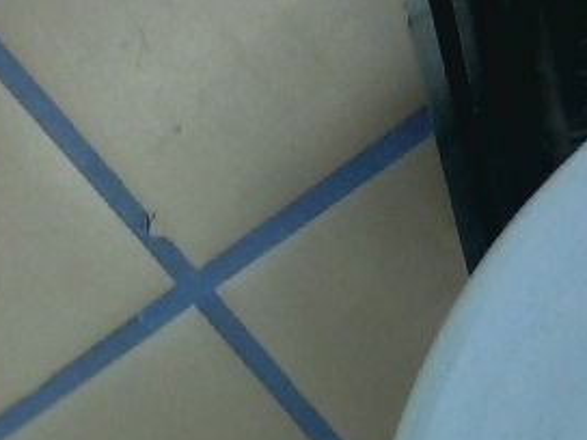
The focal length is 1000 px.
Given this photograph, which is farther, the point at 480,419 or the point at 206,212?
the point at 206,212

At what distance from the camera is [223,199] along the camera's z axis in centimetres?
35.3

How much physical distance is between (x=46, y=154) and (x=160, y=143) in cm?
4.1

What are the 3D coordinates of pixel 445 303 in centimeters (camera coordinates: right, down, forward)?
(5.4, 3.0, 35.6)

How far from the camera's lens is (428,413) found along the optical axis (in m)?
0.191

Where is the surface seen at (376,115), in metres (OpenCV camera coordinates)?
(0.028, -0.035, 0.339)

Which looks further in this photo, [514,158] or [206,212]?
[206,212]

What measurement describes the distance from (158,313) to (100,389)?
0.132 feet

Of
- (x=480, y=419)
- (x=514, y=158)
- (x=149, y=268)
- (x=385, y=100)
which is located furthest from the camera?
(x=149, y=268)

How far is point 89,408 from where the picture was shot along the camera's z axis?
1.254ft

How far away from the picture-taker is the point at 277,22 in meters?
0.333

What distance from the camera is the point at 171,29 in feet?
1.107

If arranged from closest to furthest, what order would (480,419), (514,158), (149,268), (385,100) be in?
(480,419), (514,158), (385,100), (149,268)

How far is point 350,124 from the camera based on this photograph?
0.341 m

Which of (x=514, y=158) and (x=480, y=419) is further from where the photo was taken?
(x=514, y=158)

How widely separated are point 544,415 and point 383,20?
16.8 centimetres

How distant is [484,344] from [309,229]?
6.42 inches

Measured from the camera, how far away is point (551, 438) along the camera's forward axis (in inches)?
7.86

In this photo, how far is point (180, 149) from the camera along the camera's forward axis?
349 mm

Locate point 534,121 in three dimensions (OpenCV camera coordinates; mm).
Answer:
(72, -29, 303)

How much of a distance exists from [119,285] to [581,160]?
211mm

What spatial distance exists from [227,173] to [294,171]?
0.023 meters

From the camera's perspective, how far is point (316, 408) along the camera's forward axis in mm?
374
